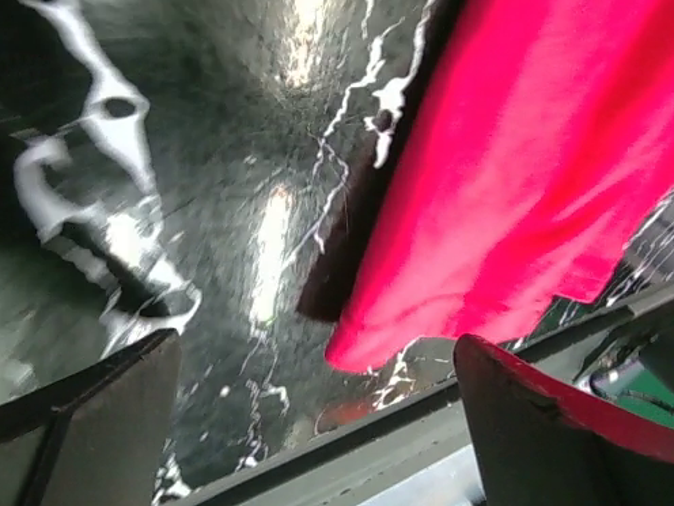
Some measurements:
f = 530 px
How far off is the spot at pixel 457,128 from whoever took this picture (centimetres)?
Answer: The depth is 14 cm.
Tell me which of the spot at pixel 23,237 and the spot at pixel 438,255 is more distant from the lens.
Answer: The spot at pixel 438,255, I'd say.
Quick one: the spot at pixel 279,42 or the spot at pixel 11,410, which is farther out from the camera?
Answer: The spot at pixel 279,42 is further away.
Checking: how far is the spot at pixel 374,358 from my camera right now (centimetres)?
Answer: It's 20 cm away.
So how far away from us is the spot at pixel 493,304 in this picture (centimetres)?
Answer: Maybe 22 cm.
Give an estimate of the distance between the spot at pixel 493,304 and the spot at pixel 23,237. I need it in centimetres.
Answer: I'd say 17 cm.
